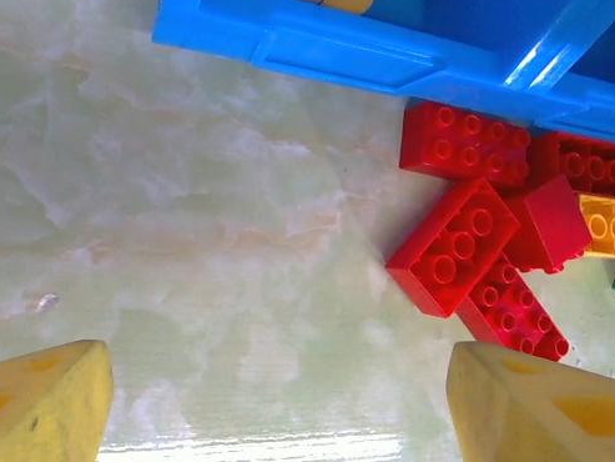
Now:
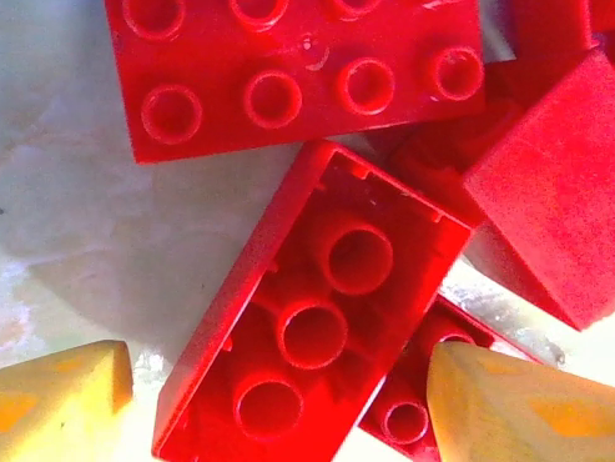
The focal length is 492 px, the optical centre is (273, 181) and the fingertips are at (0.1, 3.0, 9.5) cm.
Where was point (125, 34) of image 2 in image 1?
[434, 121]
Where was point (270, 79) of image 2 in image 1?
[470, 149]
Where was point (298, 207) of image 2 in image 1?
[469, 194]
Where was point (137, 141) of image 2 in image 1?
[429, 153]
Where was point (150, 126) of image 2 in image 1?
[437, 149]
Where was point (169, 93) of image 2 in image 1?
[443, 142]
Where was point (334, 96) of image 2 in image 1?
[485, 162]
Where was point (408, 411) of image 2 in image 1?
[490, 292]
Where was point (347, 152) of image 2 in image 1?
[487, 181]
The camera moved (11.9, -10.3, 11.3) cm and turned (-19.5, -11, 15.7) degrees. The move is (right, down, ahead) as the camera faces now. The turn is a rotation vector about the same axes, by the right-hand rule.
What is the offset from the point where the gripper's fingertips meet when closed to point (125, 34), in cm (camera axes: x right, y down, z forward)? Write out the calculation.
Same point in image 1: (434, 121)
Lens distortion: small
Without the rotation = (434, 121) rotated by (19.5, 11, -15.7) degrees = (523, -146)
Parallax in x = 523 - 125 = 398 px
Pixels from centre = 523 - 273 = 250 px
Depth = (focal length * move right - pixels from centre * move ahead) / parallax = (492 * 11.9 - 250 * 11.3) / 398 = (5854.8 - 2825) / 398 = 3029.8 / 398 = 7.6 cm
Right of the camera = (x - centre x) * depth / focal length = (125 - 273) * 7.6 / 492 = -2.3 cm
Down from the camera = (y - centre y) * depth / focal length = (34 - 181) * 7.6 / 492 = -2.3 cm
Offset = (right, down, depth) - fingertips = (-2.3, -2.3, 7.6) - (0.1, 3.0, 9.5) = (-2.4, -5.3, -1.9) cm
Between the fingers? no
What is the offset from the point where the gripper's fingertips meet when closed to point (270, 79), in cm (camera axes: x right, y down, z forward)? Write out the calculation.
Same point in image 1: (470, 149)
Lens distortion: small
Without the rotation = (470, 149) rotated by (19.5, 11, -15.7) degrees = (574, -125)
Parallax in x = 574 - 270 = 304 px
Pixels from centre = 574 - 273 = 301 px
Depth = (focal length * move right - pixels from centre * move ahead) / parallax = (492 * 11.9 - 301 * 11.3) / 304 = (5854.8 - 3401.3) / 304 = 2453.5 / 304 = 8.1 cm
Right of the camera = (x - centre x) * depth / focal length = (270 - 273) * 8.1 / 492 = 0.0 cm
Down from the camera = (y - centre y) * depth / focal length = (79 - 181) * 8.1 / 492 = -1.7 cm
Offset = (right, down, depth) - fingertips = (0.0, -1.7, 8.1) - (0.1, 3.0, 9.5) = (-0.1, -4.7, -1.4) cm
Between the fingers? no
